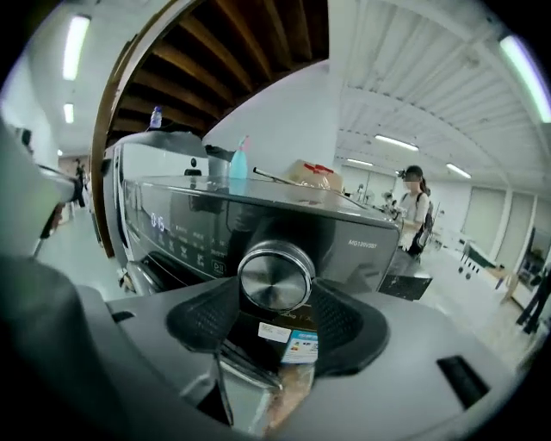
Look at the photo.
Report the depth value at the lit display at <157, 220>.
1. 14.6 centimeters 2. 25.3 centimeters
1
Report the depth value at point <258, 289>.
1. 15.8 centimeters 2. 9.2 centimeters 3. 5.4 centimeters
2
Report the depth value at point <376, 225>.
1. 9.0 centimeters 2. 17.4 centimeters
1
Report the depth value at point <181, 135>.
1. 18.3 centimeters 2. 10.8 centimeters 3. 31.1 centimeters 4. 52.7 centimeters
4
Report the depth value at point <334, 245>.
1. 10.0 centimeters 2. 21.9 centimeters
1
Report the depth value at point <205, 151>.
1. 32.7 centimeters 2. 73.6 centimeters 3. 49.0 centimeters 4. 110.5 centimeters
2
